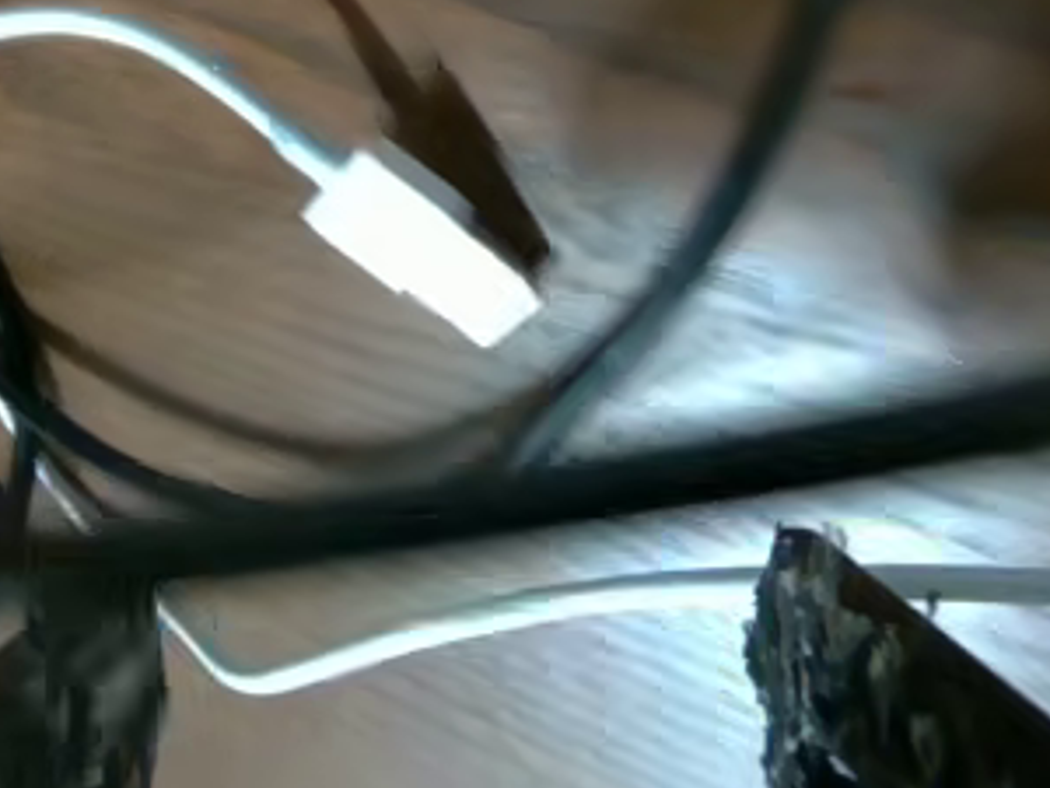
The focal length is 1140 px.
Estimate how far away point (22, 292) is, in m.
0.182
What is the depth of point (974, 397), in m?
0.114
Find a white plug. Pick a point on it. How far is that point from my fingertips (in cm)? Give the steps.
Where the fingertips would meet: at (424, 664), depth ≈ 9.5 cm
White plug: at (386, 211), depth ≈ 13.0 cm
Ahead = object depth - fingertip depth = 13.0 - 9.5 = 3.5 cm
Right of the fingertips ≈ -0.4 cm
Down from the fingertips ≈ -3.9 cm
Straight-line distance = √(ahead² + right² + down²) = √(3.5² + (-0.4)² + (-3.9)²) = 5.3 cm
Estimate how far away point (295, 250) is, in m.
0.151
